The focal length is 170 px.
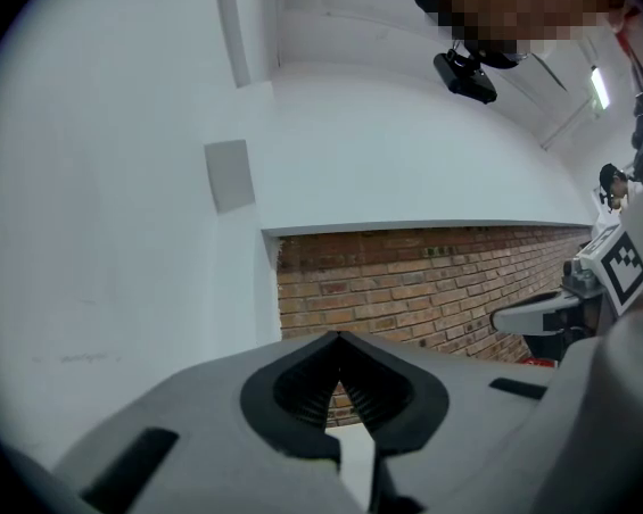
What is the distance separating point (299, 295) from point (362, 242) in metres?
0.350

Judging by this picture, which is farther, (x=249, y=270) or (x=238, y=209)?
(x=238, y=209)

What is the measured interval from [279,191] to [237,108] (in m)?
0.381

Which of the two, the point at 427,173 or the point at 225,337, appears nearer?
the point at 225,337

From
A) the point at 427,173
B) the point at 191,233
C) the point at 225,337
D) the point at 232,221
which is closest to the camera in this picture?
the point at 191,233

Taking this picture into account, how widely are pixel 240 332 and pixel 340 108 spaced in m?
1.139

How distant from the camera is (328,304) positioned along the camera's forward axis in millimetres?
674

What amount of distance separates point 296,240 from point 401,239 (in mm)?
483

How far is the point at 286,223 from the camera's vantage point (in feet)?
1.947

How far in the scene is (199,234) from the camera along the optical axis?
0.453 m

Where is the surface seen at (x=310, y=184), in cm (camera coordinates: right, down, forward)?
(-4.7, -27.8, 63.0)

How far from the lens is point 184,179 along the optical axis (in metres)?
0.373

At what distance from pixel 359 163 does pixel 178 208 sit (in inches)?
26.28

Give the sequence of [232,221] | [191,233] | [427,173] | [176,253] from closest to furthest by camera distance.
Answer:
[176,253] → [191,233] → [232,221] → [427,173]

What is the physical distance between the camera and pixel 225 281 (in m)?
0.490

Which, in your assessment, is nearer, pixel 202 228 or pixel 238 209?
pixel 202 228

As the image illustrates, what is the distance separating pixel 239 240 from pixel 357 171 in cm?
52.9

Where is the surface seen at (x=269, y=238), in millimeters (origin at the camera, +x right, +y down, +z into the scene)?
(-208, -74, 671)

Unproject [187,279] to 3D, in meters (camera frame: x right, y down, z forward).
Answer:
(-0.343, 0.059, 0.385)

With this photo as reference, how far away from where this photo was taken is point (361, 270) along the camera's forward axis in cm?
71.3

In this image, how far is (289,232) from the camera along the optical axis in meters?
0.641

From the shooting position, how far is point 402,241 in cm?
74.9

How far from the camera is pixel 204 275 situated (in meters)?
0.460
